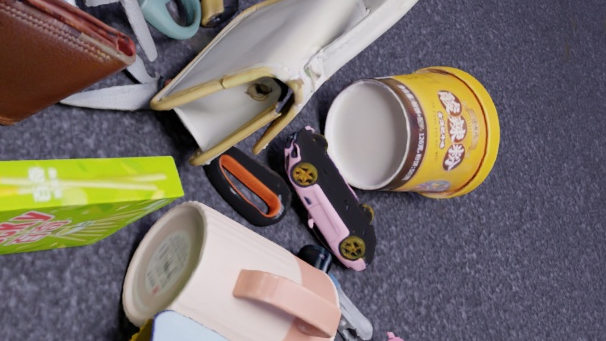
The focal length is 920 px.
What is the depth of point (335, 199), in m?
0.696
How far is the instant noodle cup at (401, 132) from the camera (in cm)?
79.4
